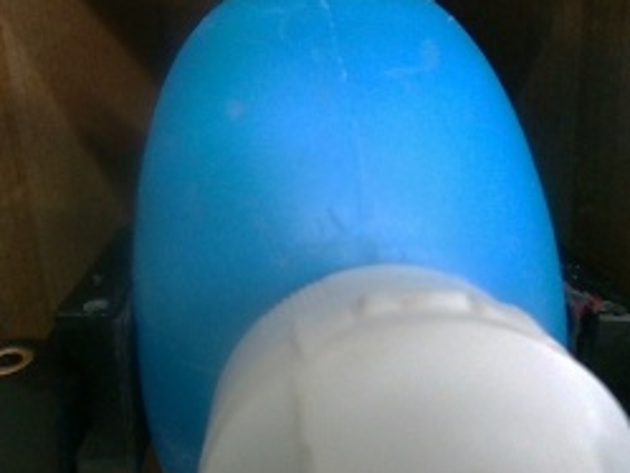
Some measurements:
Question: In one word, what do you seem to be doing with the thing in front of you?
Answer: Grasping

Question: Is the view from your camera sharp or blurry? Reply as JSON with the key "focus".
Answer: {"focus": "blurry"}

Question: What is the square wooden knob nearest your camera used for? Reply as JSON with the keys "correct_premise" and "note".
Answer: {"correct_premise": false, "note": "The nearest thing is a round white cap that looks like plastic, not a square wooden knob."}

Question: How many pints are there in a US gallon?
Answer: 8 pints

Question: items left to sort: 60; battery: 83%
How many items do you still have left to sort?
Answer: 60 items

Question: How long would a straight line from the blue bottle at x=345, y=140 to point x=11, y=231 be (cm)? Roughly is fine.
Answer: 6 centimeters

